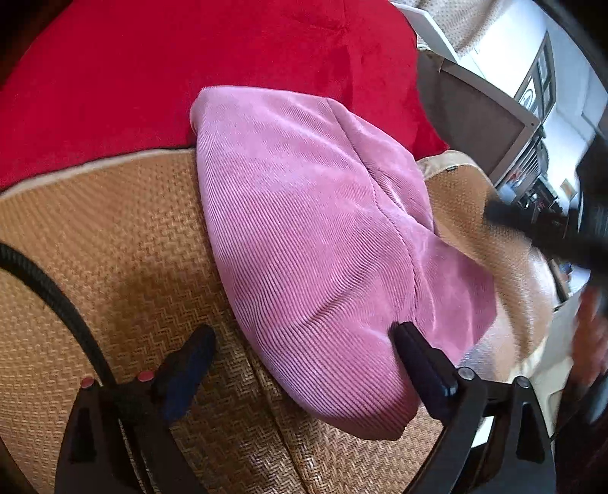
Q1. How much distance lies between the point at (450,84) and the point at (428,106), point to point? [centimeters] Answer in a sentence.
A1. The estimated distance from the point at (428,106) to the point at (450,84) is 16.5 cm.

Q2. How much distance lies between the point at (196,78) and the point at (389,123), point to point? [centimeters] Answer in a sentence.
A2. The estimated distance from the point at (389,123) to the point at (196,78) is 52.4 cm.

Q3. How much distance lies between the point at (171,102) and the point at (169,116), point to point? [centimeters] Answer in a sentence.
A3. The estimated distance from the point at (169,116) to the point at (171,102) is 2.9 cm.

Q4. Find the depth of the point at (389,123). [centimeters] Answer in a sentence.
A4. The point at (389,123) is at a depth of 56.2 cm.

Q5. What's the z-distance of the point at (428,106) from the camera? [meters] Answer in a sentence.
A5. The distance between the lens and the point at (428,106) is 0.728 m.

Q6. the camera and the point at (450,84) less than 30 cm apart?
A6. no

